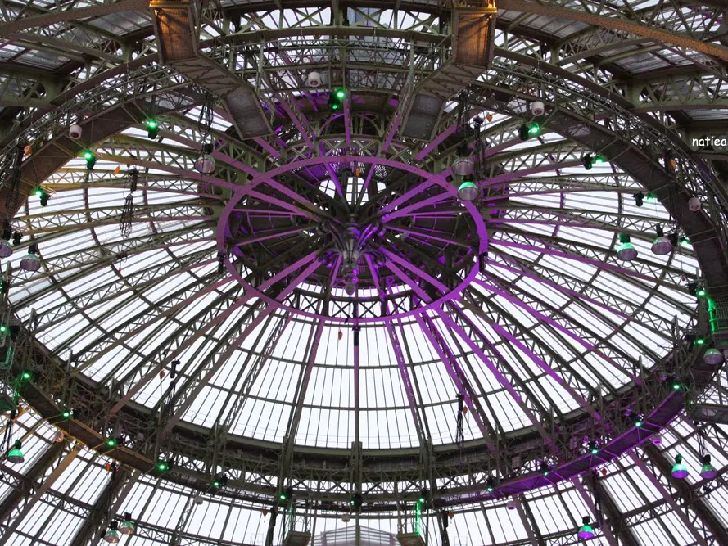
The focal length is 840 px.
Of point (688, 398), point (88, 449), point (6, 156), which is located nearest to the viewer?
point (6, 156)

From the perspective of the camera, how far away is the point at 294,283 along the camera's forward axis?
1294 inches

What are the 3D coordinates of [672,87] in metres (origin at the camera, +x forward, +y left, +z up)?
(25.52, -9.41, 5.64)

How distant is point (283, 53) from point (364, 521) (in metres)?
28.7

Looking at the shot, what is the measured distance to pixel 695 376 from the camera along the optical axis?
1326 inches

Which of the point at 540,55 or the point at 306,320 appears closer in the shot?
the point at 540,55

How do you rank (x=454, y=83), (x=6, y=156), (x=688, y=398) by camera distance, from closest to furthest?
1. (x=454, y=83)
2. (x=6, y=156)
3. (x=688, y=398)

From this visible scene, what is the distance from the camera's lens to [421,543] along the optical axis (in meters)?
36.0

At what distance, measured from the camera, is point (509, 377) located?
135ft

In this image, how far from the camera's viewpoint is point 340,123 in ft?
100

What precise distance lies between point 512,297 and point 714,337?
7.49m

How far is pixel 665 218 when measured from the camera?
104 feet

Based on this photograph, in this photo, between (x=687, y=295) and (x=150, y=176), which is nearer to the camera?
(x=150, y=176)

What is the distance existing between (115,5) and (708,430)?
109ft

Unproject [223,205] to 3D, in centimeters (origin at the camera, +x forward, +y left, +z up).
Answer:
(3108, 521, 250)

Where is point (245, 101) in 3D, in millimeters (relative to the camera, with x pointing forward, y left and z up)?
(23679, 3363, 4870)

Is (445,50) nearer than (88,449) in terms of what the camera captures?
Yes

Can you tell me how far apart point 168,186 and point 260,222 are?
17.9 ft

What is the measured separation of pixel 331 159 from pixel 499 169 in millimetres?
6066

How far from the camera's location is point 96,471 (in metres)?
43.5

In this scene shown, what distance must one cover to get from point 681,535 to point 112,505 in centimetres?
2880

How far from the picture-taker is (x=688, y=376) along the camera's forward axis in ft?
111

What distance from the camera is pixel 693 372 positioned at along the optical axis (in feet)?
110
